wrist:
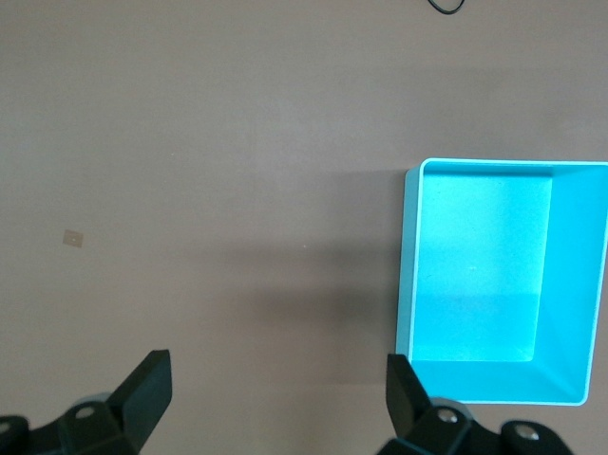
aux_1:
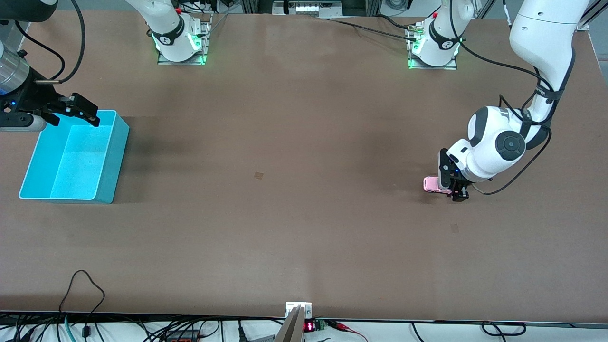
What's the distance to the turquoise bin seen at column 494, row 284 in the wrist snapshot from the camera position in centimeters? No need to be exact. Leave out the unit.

57

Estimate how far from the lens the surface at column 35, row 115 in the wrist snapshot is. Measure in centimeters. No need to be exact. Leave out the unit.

54

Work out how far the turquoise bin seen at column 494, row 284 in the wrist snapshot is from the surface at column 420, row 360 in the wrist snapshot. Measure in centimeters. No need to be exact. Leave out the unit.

17

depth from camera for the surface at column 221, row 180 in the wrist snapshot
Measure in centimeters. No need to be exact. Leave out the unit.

55

